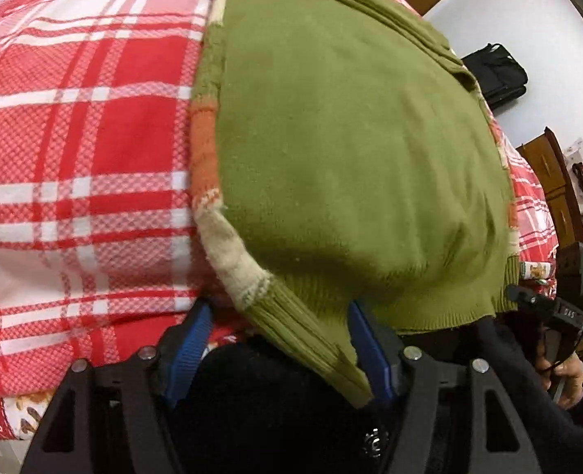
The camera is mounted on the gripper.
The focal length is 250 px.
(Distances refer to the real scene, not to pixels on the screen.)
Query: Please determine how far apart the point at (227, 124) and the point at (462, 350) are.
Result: Roughly 24.4 centimeters
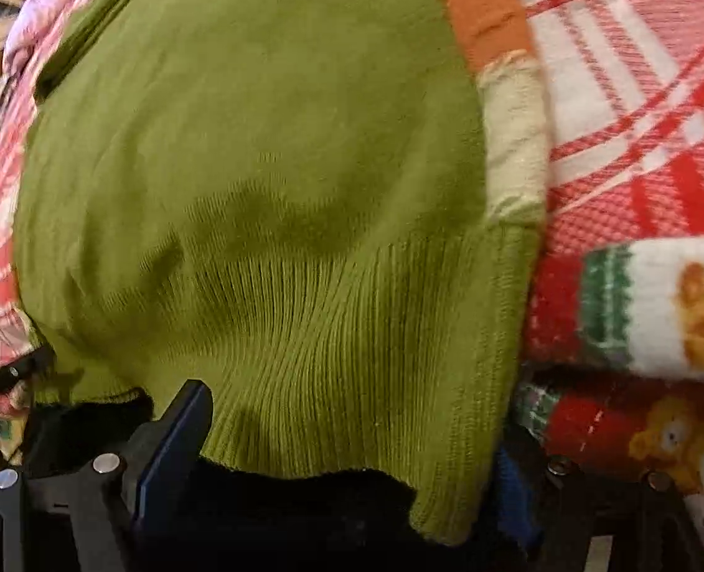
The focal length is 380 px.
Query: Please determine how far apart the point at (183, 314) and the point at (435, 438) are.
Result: Roughly 11.8 centimeters
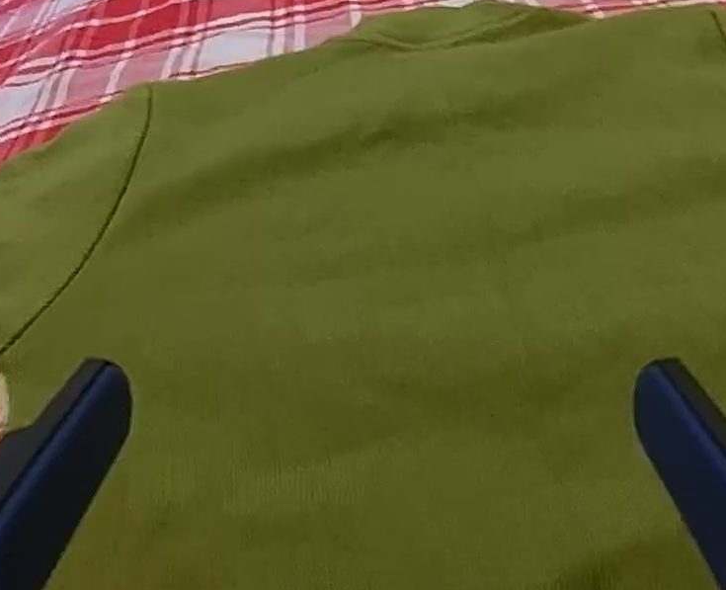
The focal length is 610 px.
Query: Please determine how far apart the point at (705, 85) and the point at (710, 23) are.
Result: Roughly 5.4 centimeters
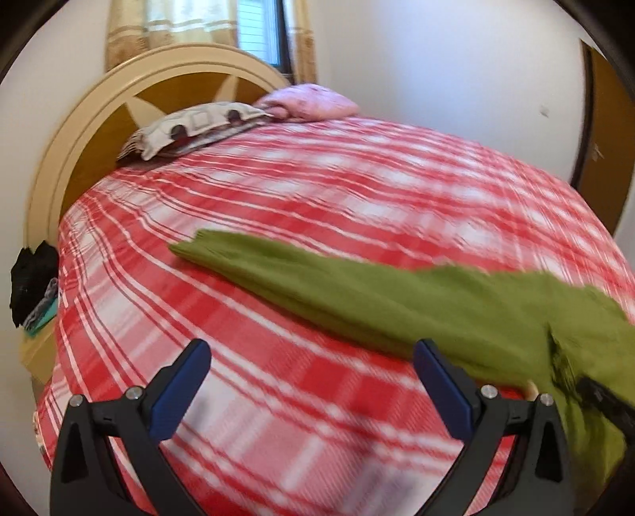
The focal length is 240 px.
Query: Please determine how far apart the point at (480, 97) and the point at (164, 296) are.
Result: Roughly 234.4 centimeters
